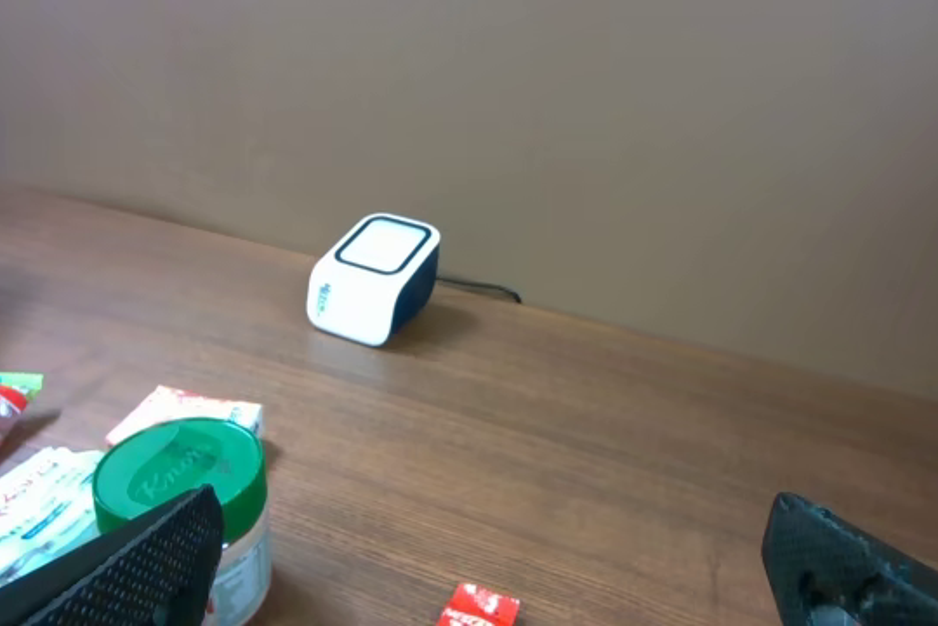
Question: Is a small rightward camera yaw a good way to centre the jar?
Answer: No

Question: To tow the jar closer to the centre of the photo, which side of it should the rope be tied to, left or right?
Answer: Right

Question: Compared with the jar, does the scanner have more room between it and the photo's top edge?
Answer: No

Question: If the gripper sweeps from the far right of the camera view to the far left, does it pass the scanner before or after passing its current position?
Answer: After

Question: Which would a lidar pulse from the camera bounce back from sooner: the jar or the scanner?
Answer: The jar

